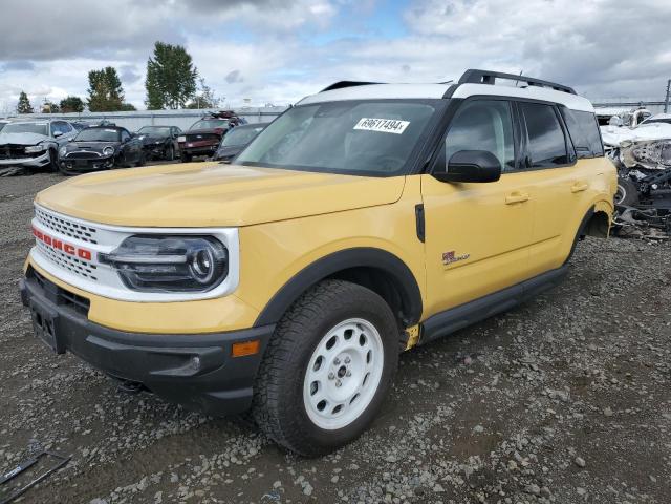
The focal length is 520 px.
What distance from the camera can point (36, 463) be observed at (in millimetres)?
2537

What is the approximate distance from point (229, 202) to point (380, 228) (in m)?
0.79

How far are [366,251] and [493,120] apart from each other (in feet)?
5.21

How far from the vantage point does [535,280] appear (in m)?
3.91

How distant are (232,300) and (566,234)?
3.09 m

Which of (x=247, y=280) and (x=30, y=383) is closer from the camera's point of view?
(x=247, y=280)

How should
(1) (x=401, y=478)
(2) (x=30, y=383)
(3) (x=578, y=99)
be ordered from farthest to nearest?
1. (3) (x=578, y=99)
2. (2) (x=30, y=383)
3. (1) (x=401, y=478)

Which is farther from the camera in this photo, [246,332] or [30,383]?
[30,383]

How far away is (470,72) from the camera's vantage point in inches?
133

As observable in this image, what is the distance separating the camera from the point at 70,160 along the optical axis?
1411cm

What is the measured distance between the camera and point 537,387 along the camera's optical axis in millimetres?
3305

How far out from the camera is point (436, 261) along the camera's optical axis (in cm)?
293

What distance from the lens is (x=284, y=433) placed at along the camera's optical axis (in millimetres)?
2342

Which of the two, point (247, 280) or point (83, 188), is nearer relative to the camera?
point (247, 280)

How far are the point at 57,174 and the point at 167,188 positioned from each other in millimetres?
14892

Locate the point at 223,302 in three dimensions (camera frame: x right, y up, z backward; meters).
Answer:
(-0.45, -0.20, -2.10)

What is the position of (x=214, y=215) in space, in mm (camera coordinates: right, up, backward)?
(-486, 145, -2094)

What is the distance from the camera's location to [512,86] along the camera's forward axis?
3.76 m

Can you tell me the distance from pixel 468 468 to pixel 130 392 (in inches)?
67.8

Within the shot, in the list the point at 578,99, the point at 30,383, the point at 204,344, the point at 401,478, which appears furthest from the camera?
the point at 578,99

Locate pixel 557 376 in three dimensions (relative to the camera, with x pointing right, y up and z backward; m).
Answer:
(1.47, -0.82, -3.46)

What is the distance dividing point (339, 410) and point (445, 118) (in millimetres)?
1746

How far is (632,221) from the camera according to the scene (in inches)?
316
